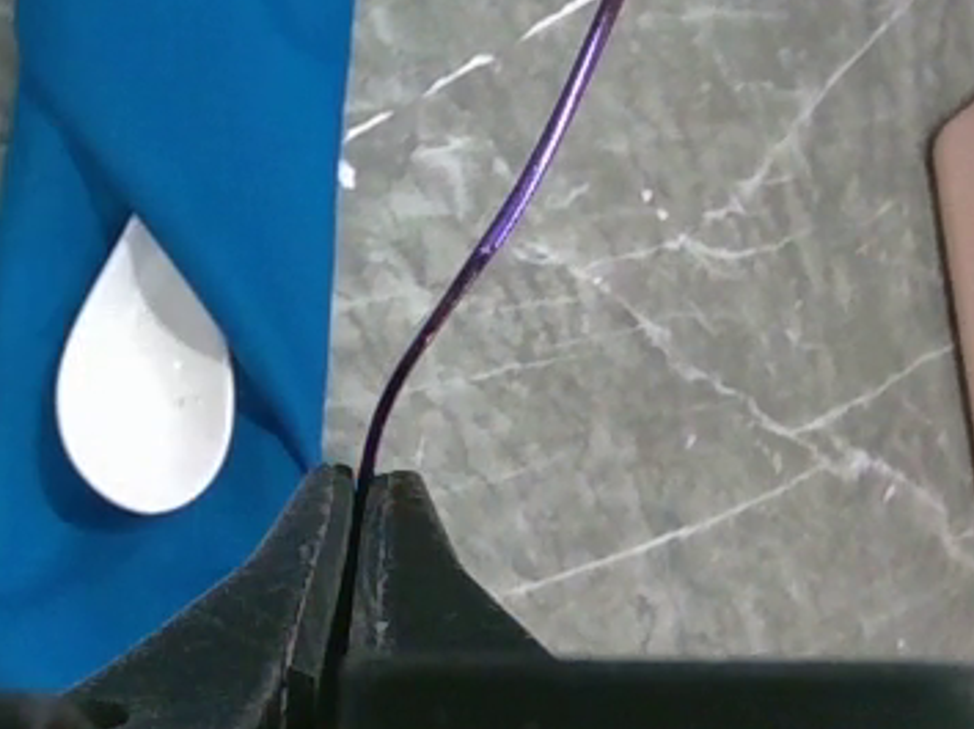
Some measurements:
- the white spoon major axis length: 66 millimetres
- object width the white spoon: 39 millimetres
